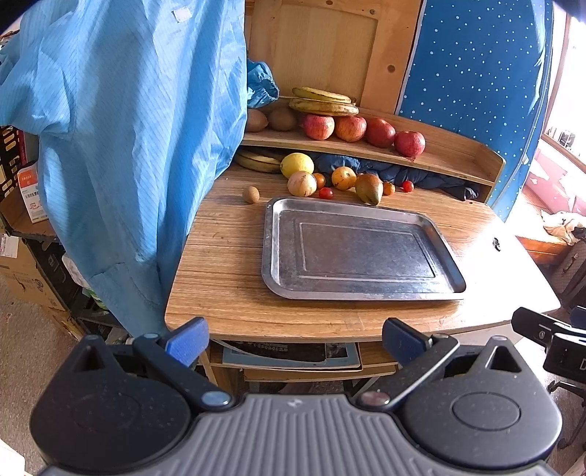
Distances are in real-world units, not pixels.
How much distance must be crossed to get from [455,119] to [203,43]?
607 mm

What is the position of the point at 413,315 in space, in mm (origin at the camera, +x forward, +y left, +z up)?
(338, -160, -84)

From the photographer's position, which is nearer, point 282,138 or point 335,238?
point 335,238

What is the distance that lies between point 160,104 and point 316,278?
0.303 meters

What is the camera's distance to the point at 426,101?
1.713ft

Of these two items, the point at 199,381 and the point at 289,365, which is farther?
the point at 289,365

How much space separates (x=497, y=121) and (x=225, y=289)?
779mm

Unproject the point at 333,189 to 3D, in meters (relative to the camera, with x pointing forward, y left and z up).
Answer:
(0.525, -0.074, 0.126)

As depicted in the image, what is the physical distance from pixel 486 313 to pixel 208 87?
553 mm

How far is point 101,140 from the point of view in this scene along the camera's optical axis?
0.868ft

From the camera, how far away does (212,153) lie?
0.457 metres

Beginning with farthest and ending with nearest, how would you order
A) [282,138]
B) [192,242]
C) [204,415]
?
[282,138] > [192,242] > [204,415]

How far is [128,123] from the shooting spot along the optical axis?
0.253 m

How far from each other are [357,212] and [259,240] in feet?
0.603

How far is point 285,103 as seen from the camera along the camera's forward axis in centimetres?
51.2

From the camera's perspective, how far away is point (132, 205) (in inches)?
12.36

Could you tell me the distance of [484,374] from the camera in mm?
60

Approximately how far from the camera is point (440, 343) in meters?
0.085

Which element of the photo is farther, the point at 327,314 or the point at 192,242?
the point at 192,242

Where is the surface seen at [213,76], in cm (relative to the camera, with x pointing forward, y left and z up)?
(32.3, 12.2, 26.0)

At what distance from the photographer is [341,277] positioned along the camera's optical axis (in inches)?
14.56

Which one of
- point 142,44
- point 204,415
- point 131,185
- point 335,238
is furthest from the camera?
point 335,238

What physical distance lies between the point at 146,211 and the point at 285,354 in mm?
292
